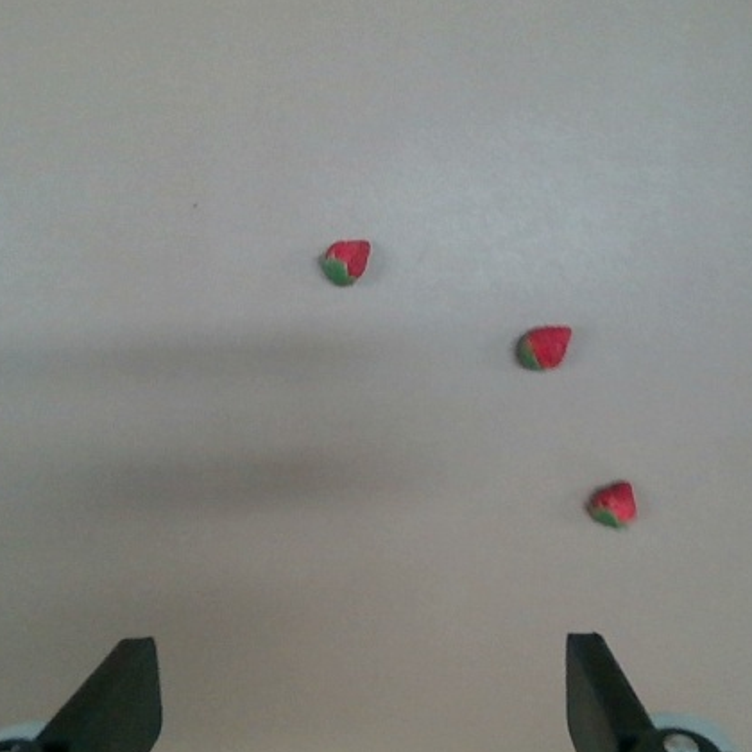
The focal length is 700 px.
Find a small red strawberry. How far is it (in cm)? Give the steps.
Location: (342, 264)
Edges: (321, 263), (366, 263)
Size in the image = 366 - 321 = 45 px
Physical size: about 3.2 cm
Depth = focal length * physical size / size in the image = 700 * 3.2 / 45 = 49.8 cm
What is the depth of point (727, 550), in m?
0.56
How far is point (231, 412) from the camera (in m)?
0.53
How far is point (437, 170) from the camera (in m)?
0.50
